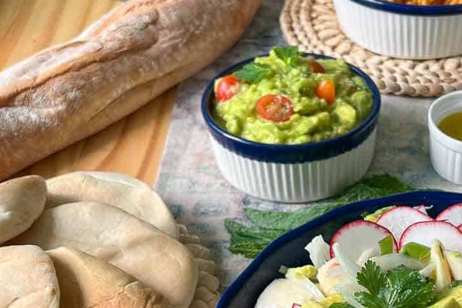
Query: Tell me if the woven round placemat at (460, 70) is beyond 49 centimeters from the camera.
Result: yes
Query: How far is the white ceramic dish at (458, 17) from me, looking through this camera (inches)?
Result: 35.8 inches
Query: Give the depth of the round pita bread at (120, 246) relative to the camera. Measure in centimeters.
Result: 73.1 centimeters
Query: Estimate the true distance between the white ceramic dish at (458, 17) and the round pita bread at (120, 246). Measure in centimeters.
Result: 34.2 centimeters
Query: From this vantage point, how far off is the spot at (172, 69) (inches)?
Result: 36.0 inches
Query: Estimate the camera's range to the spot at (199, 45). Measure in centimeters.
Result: 92.7 centimeters
